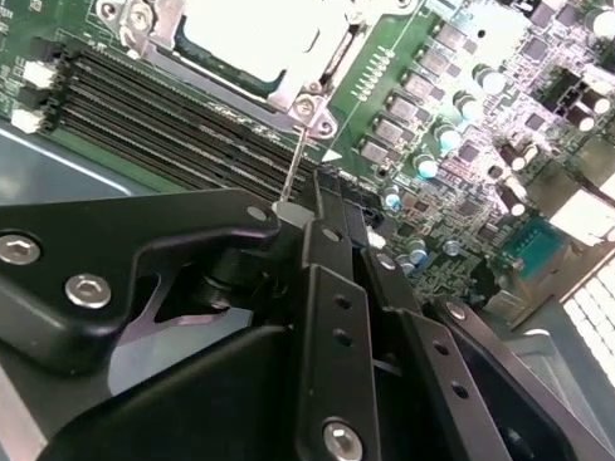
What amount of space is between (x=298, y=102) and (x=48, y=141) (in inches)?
4.26

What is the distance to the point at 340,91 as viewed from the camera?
19.9 cm

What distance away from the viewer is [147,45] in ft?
0.609

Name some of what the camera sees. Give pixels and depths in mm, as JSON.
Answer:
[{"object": "cpu", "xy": [255, 5], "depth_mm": 175}]

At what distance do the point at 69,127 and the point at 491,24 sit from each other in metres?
0.171

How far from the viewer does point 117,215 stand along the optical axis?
0.088m

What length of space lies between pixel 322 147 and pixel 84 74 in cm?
9.9

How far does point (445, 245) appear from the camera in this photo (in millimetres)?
236

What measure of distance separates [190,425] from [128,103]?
0.547 feet

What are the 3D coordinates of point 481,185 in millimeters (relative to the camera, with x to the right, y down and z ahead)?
(76, -20, 220)

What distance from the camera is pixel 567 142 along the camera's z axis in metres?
0.210

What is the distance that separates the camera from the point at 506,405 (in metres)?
0.099

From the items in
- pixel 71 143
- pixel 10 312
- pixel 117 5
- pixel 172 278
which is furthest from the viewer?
pixel 71 143

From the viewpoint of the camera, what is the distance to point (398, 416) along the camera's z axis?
0.082m

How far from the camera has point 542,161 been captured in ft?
0.703

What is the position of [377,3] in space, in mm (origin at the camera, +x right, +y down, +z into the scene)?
(25, -81, 179)

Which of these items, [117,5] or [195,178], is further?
[195,178]

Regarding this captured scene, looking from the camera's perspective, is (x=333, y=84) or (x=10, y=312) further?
(x=333, y=84)
